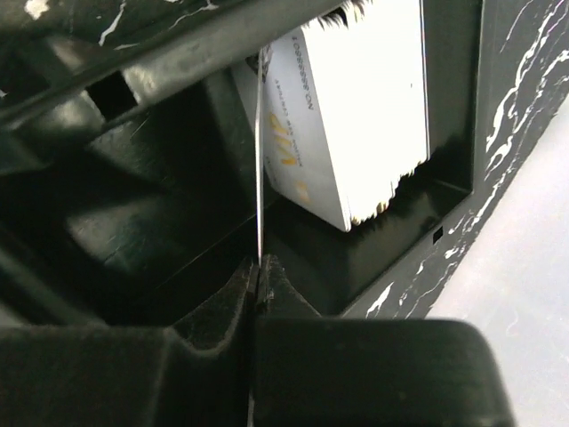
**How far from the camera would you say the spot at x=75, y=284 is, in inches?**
The camera is 6.2 inches from the spot at x=75, y=284.

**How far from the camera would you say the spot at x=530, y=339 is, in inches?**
The camera is 14.9 inches from the spot at x=530, y=339.

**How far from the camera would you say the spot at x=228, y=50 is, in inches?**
The camera is 3.0 inches from the spot at x=228, y=50.

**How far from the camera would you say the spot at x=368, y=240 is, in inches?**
The camera is 6.7 inches from the spot at x=368, y=240.

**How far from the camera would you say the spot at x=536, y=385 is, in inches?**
The camera is 14.2 inches from the spot at x=536, y=385.

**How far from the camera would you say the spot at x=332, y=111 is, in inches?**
The camera is 5.2 inches from the spot at x=332, y=111.

